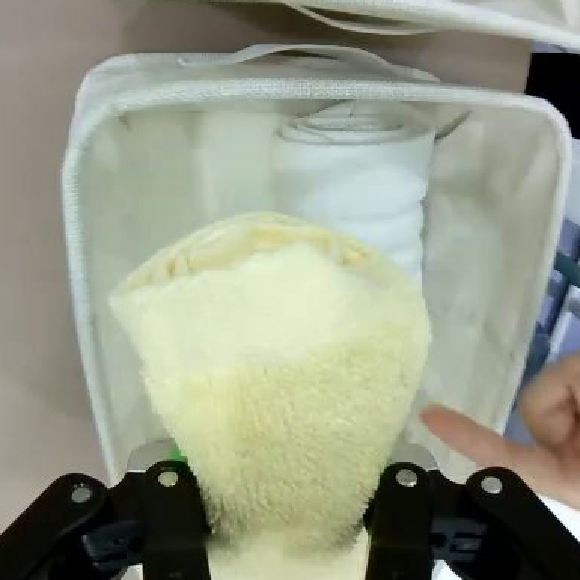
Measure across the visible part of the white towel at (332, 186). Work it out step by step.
True span ≈ 7.5 cm
Opposite edges: (274, 181), (425, 195)
Span in pixels = √((425 − 274)² + (195 − 181)²) = 152 px
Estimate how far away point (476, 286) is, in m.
0.32
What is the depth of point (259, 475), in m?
0.11
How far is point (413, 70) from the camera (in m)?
0.30
